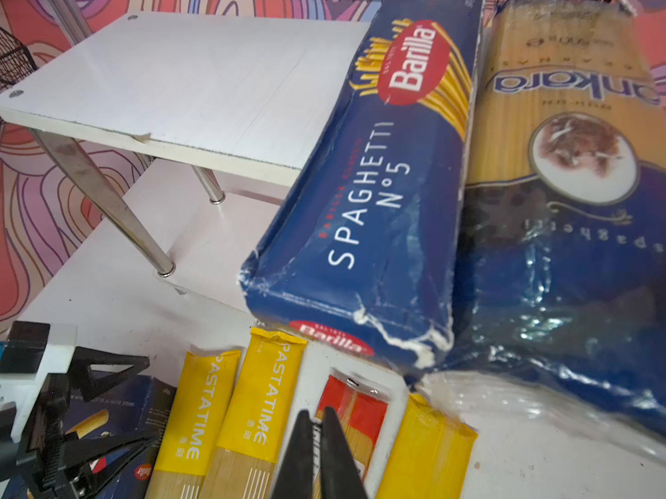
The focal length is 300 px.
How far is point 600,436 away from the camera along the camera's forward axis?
97 mm

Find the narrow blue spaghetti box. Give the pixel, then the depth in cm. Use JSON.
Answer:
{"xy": [384, 170], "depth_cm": 12.0}

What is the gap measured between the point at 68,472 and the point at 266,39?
401 mm

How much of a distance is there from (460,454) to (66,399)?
0.442m

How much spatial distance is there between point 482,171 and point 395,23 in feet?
0.368

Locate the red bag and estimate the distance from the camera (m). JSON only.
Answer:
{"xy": [356, 412], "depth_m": 0.397}

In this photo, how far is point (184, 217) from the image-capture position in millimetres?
639

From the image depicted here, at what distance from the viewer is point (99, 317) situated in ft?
1.689

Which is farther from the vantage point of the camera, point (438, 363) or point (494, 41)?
point (494, 41)

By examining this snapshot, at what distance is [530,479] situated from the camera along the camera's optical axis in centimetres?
38.1

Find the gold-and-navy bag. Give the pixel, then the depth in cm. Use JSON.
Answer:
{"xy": [574, 170], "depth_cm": 13.2}

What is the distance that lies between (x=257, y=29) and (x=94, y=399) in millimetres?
465

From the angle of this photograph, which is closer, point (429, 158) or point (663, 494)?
point (429, 158)

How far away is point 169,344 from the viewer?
0.483m

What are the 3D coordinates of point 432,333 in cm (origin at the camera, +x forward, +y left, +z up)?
(8.8, -2.8, -2.2)

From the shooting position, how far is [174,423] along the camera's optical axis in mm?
395

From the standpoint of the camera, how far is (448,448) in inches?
14.92

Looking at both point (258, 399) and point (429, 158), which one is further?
point (258, 399)

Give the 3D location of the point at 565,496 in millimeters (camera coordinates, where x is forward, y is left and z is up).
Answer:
(372, -269, -271)

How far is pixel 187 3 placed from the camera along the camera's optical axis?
496 mm
